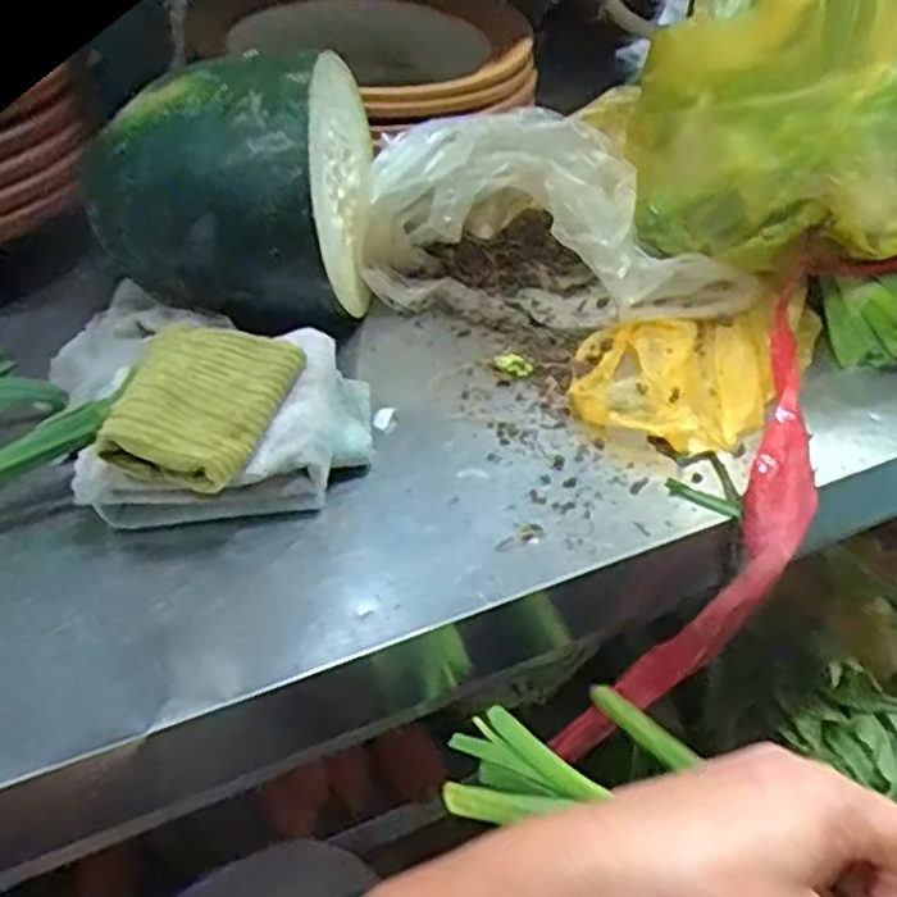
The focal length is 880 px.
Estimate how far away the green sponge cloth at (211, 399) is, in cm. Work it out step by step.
Edges: (241, 331), (152, 481)
Real span ≈ 9.8 cm
Apparent span = √((241 − 152)² + (481 − 331)²) = 174 px
Depth = focal length × real span / apparent span = 880 × 9.8 / 174 = 49.6 cm
